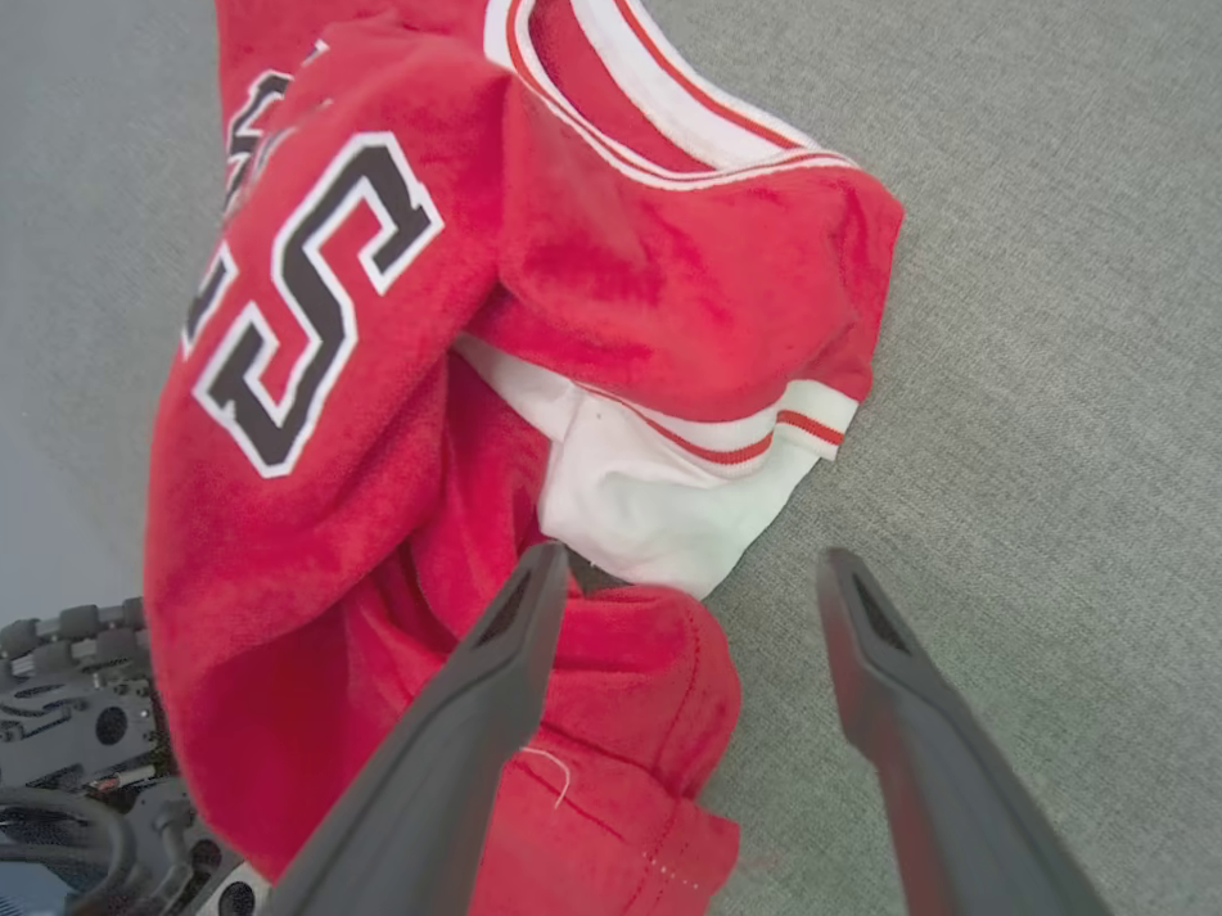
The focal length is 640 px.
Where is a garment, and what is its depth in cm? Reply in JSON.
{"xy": [532, 323], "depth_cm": 12.8}
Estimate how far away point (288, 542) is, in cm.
13.2
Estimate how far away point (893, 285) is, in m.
0.18
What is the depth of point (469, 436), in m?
0.15
